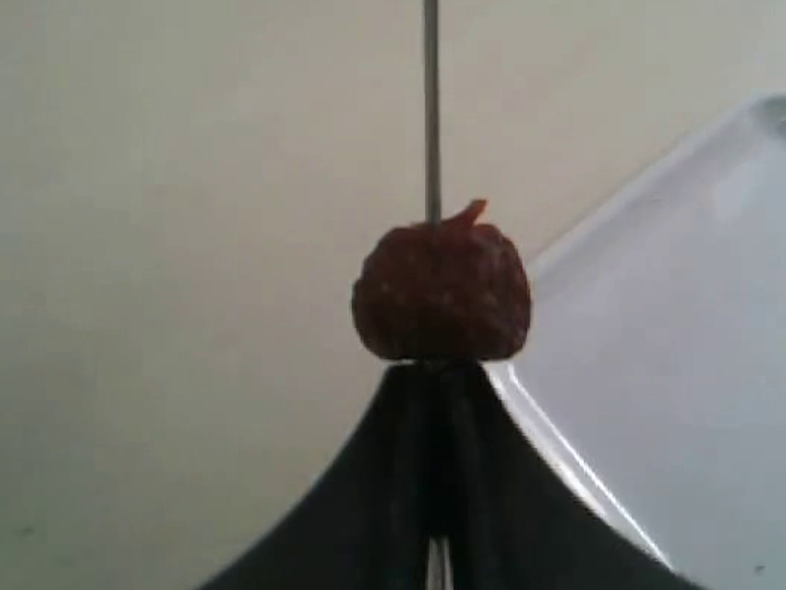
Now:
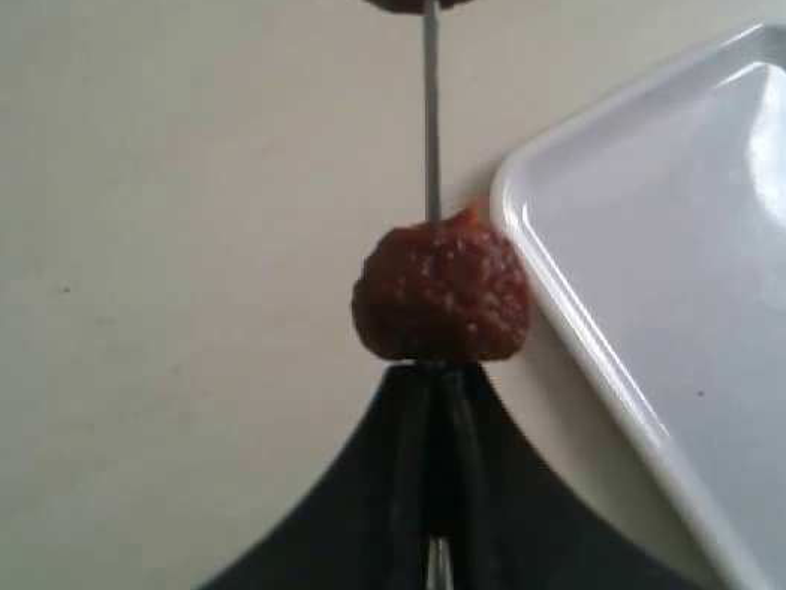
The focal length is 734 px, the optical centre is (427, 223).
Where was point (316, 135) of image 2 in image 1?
[270, 312]
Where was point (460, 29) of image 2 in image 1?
[418, 168]
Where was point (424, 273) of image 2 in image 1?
moved
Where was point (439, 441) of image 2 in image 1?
on the gripper
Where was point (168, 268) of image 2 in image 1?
[118, 490]
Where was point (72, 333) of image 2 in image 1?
[21, 578]
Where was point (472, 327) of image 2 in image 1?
moved
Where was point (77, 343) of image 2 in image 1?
[26, 589]
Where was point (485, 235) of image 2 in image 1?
moved
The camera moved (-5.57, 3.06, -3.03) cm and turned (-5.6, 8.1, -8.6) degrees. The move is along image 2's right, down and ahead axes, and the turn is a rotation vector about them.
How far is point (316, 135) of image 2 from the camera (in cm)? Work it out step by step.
Match in image 1: (270, 312)
Lens distortion: small
With the camera's turn undone = (270, 312) rotated by (5.6, -8.1, 8.6) degrees = (152, 209)
Parallax in x = 152 - 316 = -164 px
Pixels from centre = 152 - 427 = -275 px
Depth = (focal length * move right - pixels from centre * move ahead) / parallax = (734 * (-5.57) - (-275) * (-3.03)) / (-164) = (-4088.38 - 833.25) / (-164) = -4921.63 / (-164) = 30.0 cm
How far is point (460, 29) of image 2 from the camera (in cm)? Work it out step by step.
Match in image 1: (418, 168)
Lens distortion: small
With the camera's turn undone = (418, 168) rotated by (5.6, -8.1, 8.6) degrees = (327, 86)
Parallax in x = 327 - 460 = -133 px
Pixels from centre = 327 - 427 = -100 px
Depth = (focal length * move right - pixels from centre * move ahead) / parallax = (734 * (-5.57) - (-100) * (-3.03)) / (-133) = (-4088.38 - 303) / (-133) = -4391.38 / (-133) = 33.0 cm
